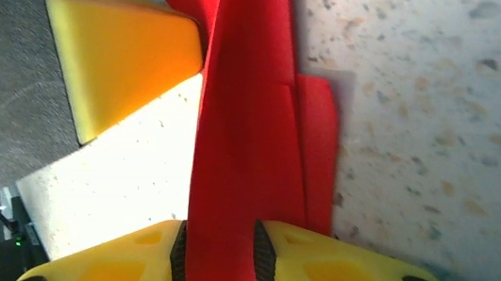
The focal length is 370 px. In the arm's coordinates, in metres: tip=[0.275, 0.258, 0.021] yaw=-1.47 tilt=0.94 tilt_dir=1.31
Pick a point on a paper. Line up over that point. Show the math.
Paper: at (248, 88)
Where the gripper would land: (238, 230)
Error right in the image ≈ 0.001 m
Error up in the image ≈ 0.037 m
Image right, in the arm's axes = (cos(yaw), sin(yaw)) = (cos(-1.47), sin(-1.47)) = (0.101, -0.995)
Image up, in the arm's axes = (-sin(yaw), cos(yaw)) = (0.995, 0.101)
Move = error right * image right + error up * image up = 0.001 * (0.101, -0.995) + 0.037 * (0.995, 0.101) = (0.037, 0.003) m
Goal = tip + move = (0.275, 0.258) + (0.037, 0.003) = (0.312, 0.261) m
Length of the move = sqrt(0.037^2 + 0.003^2) = 0.037 m
Lined up before moving (within 0.02 m)? 0.037 >= 0.02, so no
